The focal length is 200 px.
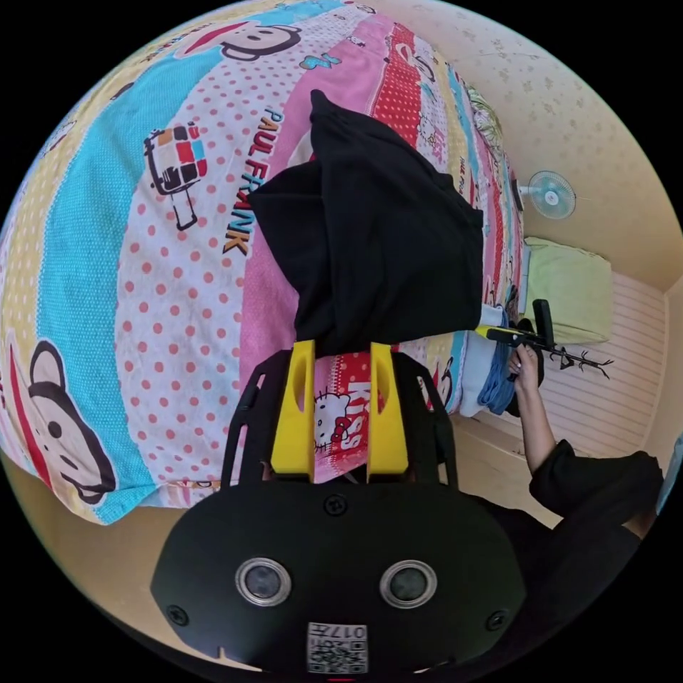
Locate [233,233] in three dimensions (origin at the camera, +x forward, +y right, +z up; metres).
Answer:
(0.123, -0.079, 0.079)

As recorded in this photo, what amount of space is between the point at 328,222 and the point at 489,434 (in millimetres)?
2277

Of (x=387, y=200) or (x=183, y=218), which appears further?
(x=387, y=200)

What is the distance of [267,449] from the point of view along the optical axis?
2.54 inches

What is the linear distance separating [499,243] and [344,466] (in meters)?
0.779

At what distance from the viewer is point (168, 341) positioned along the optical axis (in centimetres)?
10.7

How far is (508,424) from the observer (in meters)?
1.675

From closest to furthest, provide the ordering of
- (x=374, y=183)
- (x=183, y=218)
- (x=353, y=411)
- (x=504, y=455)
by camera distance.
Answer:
(x=183, y=218)
(x=374, y=183)
(x=353, y=411)
(x=504, y=455)

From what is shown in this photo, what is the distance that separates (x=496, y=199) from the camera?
47.8 cm

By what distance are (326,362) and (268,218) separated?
0.446ft

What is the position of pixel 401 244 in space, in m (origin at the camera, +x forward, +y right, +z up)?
(0.190, 0.062, 0.100)

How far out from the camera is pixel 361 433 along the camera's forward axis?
0.768 feet

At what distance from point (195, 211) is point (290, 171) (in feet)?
0.267

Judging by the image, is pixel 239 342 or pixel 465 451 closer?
pixel 239 342

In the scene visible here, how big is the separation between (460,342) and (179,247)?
1.576ft

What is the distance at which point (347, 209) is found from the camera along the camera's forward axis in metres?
0.153

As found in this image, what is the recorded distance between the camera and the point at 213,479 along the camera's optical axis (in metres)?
0.132

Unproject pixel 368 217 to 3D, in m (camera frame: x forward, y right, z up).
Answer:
(0.166, 0.024, 0.115)

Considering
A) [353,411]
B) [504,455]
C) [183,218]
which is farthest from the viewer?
[504,455]

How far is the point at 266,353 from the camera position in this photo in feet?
0.505

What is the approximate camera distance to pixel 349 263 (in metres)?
0.165

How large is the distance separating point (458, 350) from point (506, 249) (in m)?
0.612

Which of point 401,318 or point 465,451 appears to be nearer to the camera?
point 401,318
